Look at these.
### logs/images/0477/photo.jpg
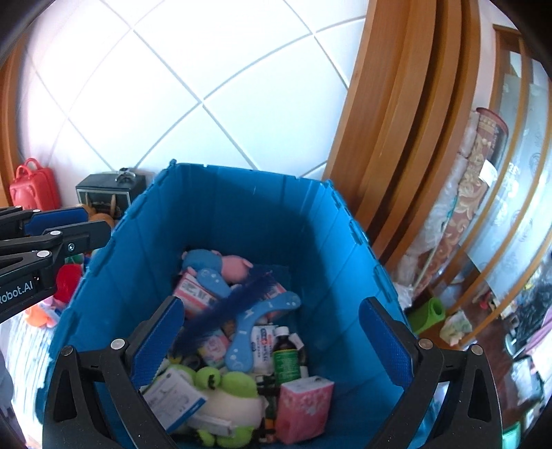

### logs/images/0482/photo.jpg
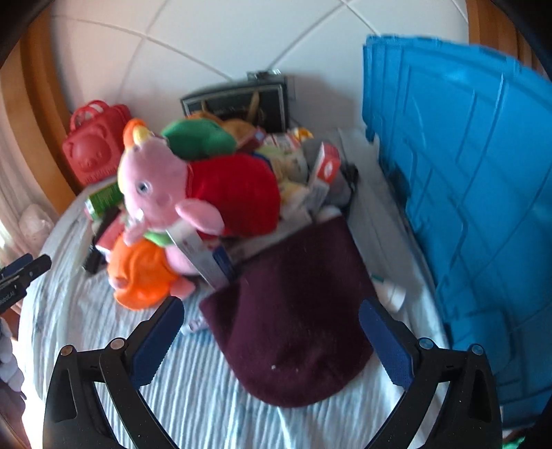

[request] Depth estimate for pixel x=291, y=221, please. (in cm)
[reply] Along the camera's viewing axis, pixel x=291, y=221 is 26.7 centimetres out.
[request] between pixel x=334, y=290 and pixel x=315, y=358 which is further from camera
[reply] When pixel x=334, y=290 and pixel x=315, y=358 are compared by camera distance, the farther is pixel x=334, y=290.
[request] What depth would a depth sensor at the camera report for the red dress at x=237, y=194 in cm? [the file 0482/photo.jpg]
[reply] The image puts the red dress at x=237, y=194 at a depth of 21.0 centimetres.
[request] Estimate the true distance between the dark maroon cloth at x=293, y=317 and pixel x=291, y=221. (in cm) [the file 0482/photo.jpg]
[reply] The distance from the dark maroon cloth at x=293, y=317 to pixel x=291, y=221 is 12.0 centimetres.
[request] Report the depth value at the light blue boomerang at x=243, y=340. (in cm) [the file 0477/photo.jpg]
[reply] The distance between the camera and the light blue boomerang at x=243, y=340 comes out to 37.5 centimetres.
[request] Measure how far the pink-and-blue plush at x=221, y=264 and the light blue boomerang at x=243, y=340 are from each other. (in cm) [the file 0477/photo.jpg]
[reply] A straight line from the pink-and-blue plush at x=221, y=264 to the light blue boomerang at x=243, y=340 would be 21.0 centimetres long.
